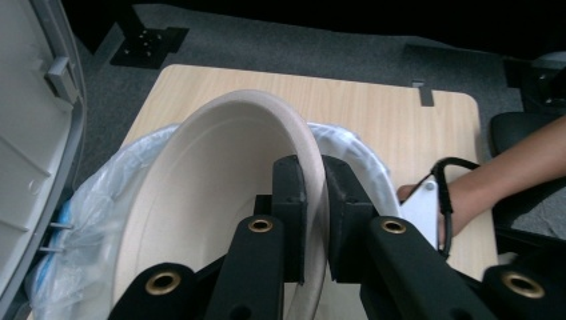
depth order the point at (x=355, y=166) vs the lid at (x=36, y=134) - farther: The point at (x=355, y=166).
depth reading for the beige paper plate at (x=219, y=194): 190 mm.
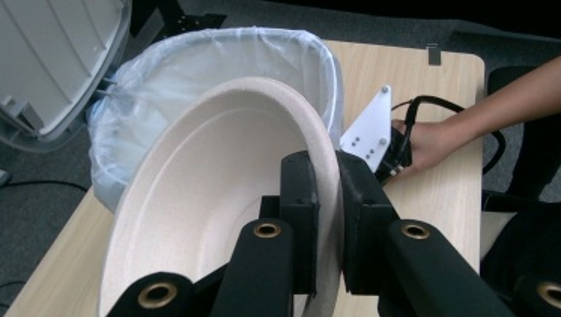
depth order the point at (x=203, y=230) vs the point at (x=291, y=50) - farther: The point at (x=291, y=50).
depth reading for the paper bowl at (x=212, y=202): 196 mm.
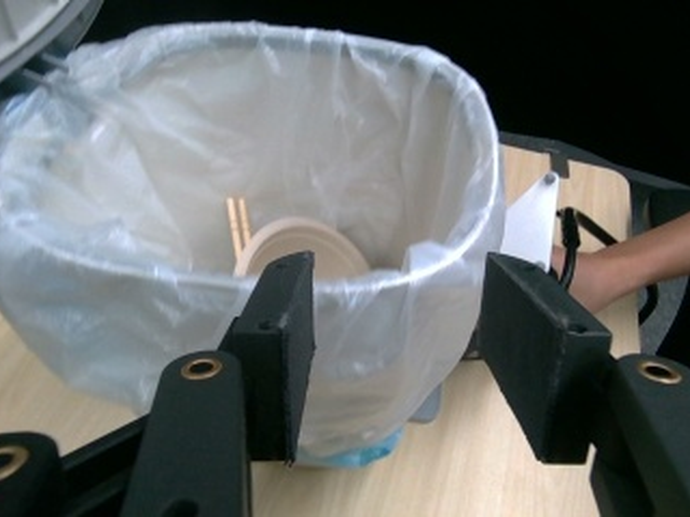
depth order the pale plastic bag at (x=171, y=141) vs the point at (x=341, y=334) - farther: The pale plastic bag at (x=171, y=141).
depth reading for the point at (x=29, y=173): 193 mm.
